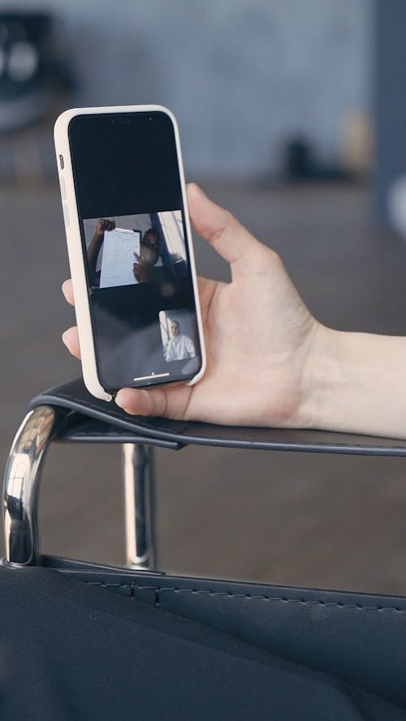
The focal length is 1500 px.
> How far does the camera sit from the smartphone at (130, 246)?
Approx. 76.5 centimetres
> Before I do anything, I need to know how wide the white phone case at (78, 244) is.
Approx. 6.1 centimetres
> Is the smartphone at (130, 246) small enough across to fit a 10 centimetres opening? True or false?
True
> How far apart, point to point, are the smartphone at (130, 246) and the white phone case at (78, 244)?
Approx. 3.1 centimetres
